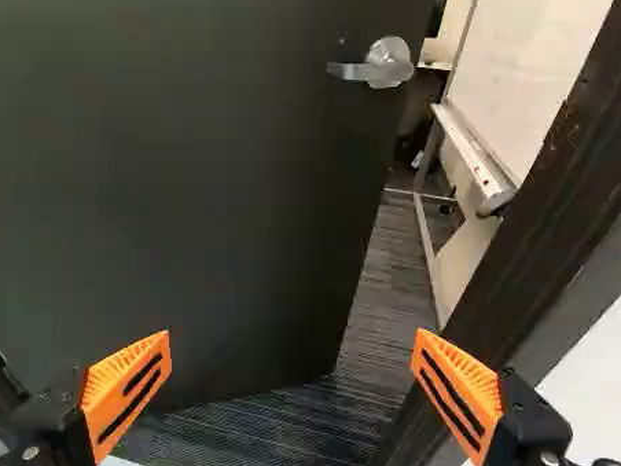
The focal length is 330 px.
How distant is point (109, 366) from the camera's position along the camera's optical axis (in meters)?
0.13

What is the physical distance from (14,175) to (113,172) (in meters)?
0.15

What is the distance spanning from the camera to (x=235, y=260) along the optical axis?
0.74 meters

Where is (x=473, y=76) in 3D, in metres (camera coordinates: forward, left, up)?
(1.590, -0.717, 0.691)

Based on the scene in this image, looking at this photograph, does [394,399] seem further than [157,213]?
Yes

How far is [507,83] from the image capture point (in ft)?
4.00

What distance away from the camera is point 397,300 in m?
1.55

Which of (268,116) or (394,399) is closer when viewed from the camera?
(268,116)

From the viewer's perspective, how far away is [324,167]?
27.57 inches

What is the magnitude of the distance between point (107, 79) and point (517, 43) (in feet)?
4.21

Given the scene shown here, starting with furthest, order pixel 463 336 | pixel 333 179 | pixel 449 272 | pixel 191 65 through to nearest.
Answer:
pixel 449 272, pixel 333 179, pixel 191 65, pixel 463 336

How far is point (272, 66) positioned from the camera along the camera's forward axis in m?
0.57

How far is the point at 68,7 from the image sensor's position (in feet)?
1.43

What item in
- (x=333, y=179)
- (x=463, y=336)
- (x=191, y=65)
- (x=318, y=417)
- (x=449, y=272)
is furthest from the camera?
(x=449, y=272)

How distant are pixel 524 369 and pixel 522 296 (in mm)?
67

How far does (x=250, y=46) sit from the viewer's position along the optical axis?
540 millimetres

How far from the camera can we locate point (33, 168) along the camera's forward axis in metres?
0.51

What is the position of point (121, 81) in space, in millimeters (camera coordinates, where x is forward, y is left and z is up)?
(501, 291, 232)

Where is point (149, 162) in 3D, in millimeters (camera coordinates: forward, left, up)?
(574, 289, 124)

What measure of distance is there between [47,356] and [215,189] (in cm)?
58.8

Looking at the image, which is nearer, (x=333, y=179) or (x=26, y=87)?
(x=26, y=87)

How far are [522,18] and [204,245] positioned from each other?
127.9 centimetres

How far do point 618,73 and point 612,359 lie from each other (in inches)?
8.48
